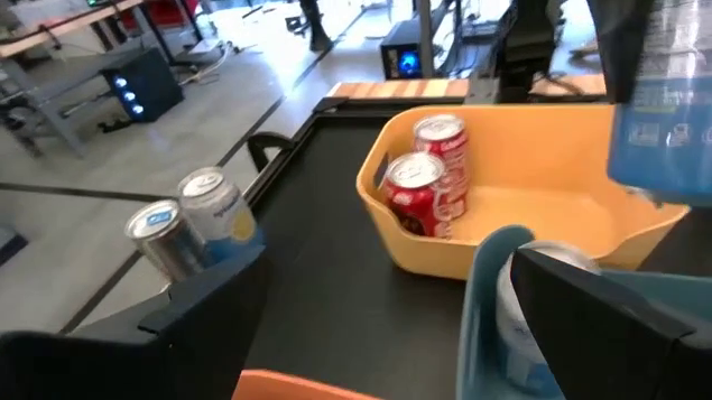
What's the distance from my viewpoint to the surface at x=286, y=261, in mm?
468mm
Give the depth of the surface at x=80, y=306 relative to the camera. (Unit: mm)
1663mm
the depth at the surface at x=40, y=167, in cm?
292.4cm
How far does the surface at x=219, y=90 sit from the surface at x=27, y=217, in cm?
180.8cm
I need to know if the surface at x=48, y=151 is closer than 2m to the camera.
no
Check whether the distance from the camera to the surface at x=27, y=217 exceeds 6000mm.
no
